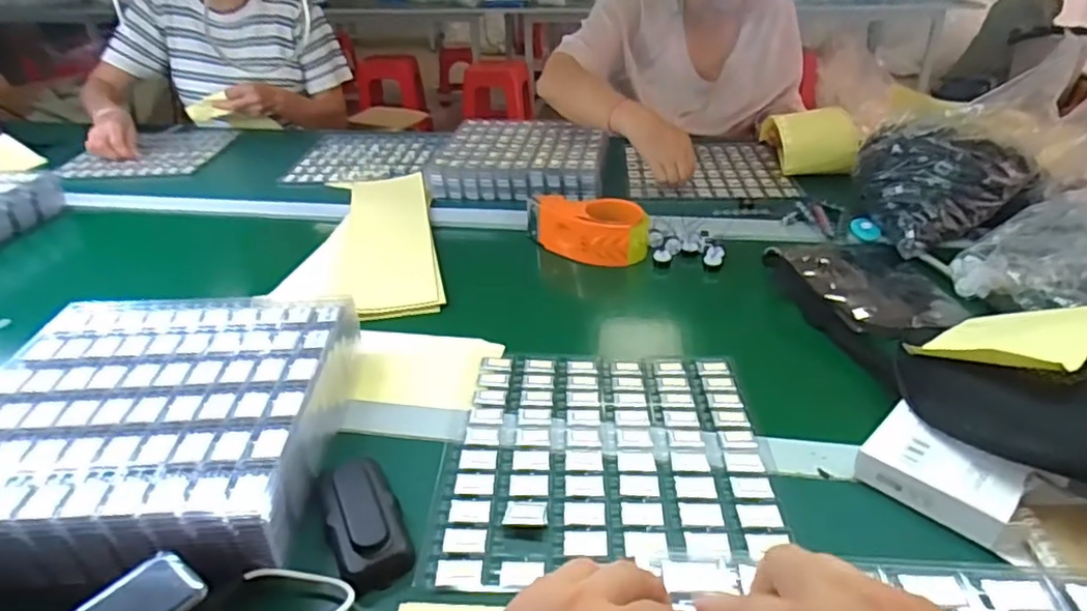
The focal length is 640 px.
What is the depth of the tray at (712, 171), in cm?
107.9
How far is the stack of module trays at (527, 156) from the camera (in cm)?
106.7
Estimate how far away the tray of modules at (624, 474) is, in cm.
52.8
